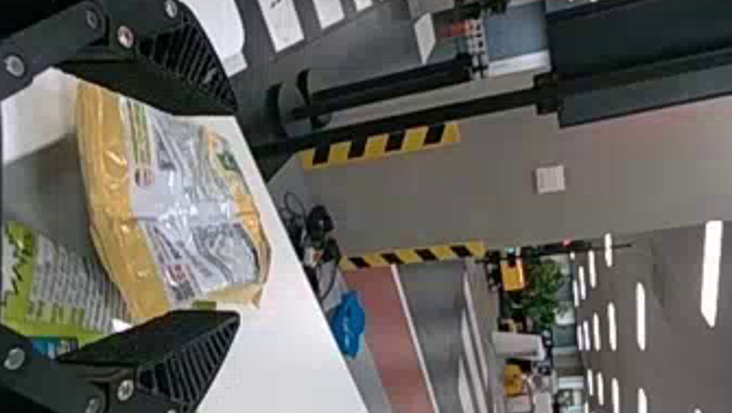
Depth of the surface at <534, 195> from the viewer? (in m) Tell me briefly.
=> It's 2.20 m away.
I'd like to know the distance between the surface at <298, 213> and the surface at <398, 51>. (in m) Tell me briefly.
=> Roughly 3.33 m in a straight line.
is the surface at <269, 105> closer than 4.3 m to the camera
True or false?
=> true
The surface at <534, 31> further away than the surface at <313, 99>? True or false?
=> true
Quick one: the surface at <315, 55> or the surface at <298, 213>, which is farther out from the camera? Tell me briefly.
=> The surface at <315, 55>, it's more distant.
